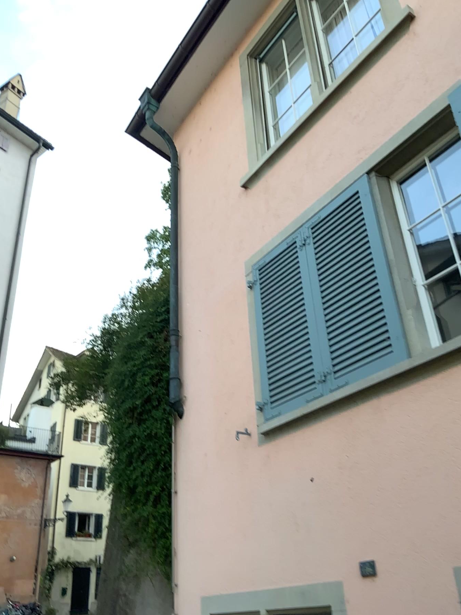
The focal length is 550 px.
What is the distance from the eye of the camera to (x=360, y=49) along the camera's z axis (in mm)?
4270

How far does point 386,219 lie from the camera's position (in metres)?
3.72

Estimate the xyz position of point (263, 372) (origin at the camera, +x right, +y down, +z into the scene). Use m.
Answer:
(0.26, 0.51, 4.39)

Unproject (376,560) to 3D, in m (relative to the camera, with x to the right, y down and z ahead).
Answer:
(0.81, 1.41, 3.07)

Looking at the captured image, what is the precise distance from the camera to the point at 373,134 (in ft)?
13.0

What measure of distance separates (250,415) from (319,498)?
1.02 meters

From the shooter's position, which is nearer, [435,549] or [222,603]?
[435,549]

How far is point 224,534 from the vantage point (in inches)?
171

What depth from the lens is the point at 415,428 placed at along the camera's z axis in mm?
3078

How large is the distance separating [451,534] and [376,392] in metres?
0.91

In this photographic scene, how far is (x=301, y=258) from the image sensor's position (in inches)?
170

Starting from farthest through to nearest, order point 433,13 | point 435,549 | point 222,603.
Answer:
point 222,603 > point 433,13 > point 435,549

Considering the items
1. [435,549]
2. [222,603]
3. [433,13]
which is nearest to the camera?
[435,549]

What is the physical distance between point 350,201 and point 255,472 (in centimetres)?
213

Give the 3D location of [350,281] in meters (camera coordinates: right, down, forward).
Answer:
(0.83, -0.18, 3.80)

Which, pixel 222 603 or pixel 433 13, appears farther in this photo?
pixel 222 603

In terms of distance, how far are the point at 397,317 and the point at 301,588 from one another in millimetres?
1811

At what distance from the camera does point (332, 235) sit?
4.08 metres

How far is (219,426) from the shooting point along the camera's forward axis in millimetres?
4773

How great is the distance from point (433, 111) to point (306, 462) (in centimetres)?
244

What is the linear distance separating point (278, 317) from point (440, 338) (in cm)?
149

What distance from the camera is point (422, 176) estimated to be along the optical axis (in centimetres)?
440
